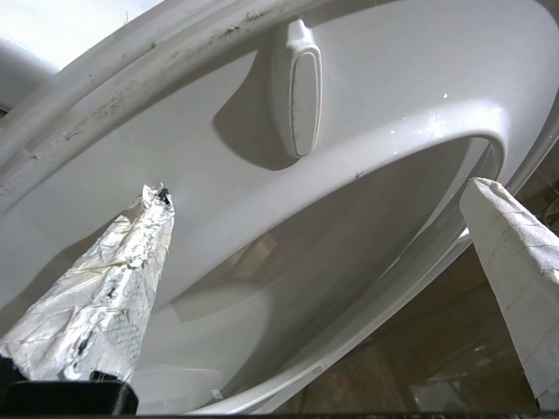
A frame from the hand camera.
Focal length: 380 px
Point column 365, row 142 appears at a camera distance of 5.5 inches.
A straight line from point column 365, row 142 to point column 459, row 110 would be 1.9 inches long.
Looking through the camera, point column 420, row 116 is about 5.8 inches away.
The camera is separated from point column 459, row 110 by 6.1 inches.
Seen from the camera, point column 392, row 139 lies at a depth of 5.6 inches.
